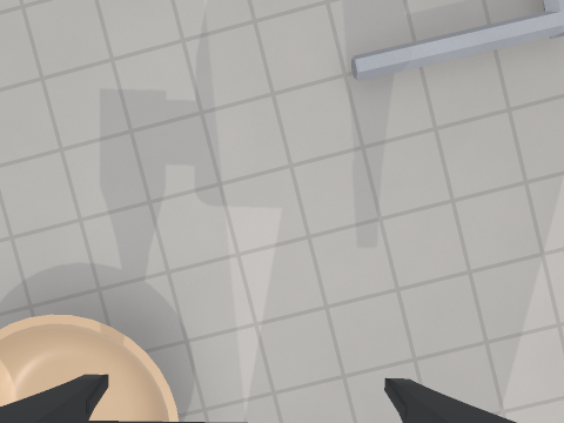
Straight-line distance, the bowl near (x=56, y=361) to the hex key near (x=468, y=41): 17.8 cm.
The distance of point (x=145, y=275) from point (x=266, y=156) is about 6.1 cm.
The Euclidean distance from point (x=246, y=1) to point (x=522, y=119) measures 10.4 cm.
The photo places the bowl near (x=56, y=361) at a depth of 15.9 cm.
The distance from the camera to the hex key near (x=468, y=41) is 15.8 cm.
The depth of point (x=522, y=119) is 16.7 cm.
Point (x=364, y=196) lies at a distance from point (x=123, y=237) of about 8.7 cm.
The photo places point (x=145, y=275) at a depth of 16.3 cm.
